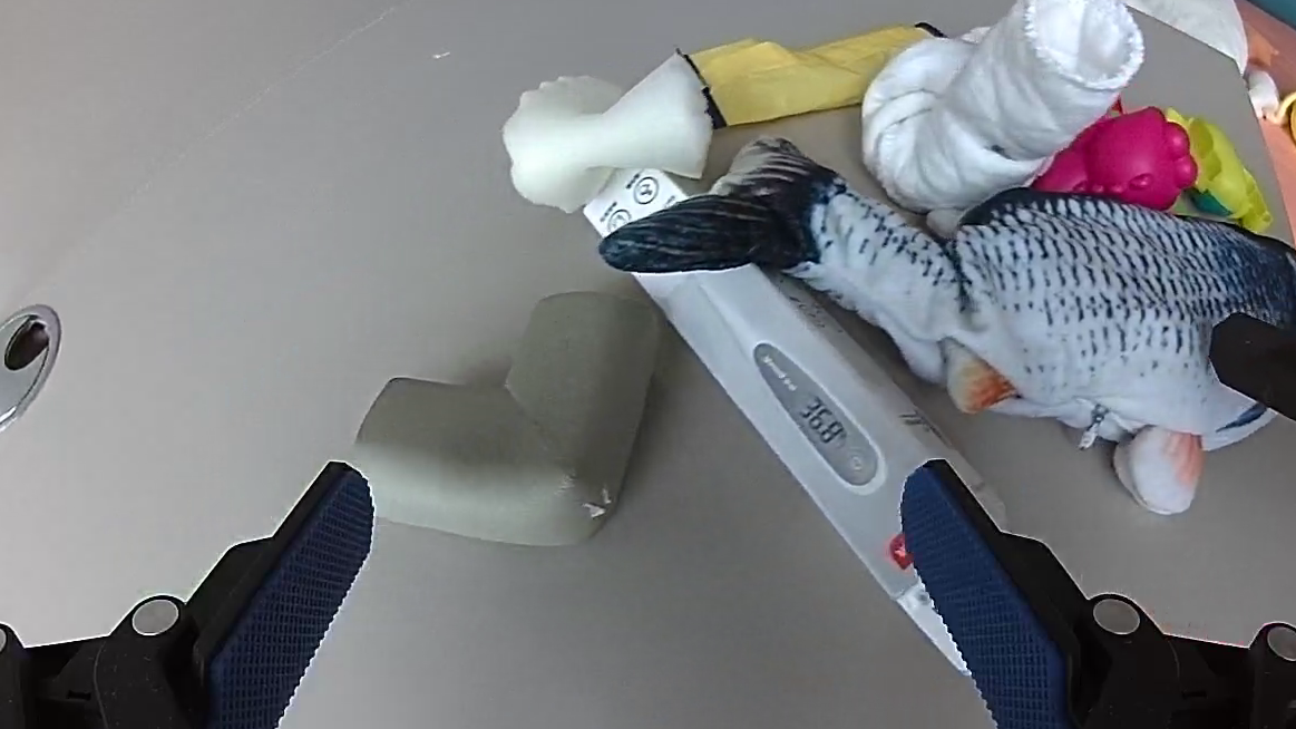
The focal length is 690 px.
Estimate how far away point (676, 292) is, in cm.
17.8
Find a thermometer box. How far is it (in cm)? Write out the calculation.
Position in the image: (850, 436)
Endpoints: (795, 476), (899, 388)
Size in the image = sqrt((899 - 795)^2 + (476 - 388)^2) = 136 px
True size: about 3.1 cm
Distance = focal length * true size / size in the image = 690 * 3.1 / 136 = 15.7 cm
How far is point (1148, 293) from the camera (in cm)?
14.3
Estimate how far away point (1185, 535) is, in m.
0.145
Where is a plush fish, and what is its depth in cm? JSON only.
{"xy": [1080, 310], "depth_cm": 14.6}
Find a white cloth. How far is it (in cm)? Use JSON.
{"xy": [962, 124], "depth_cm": 18.9}
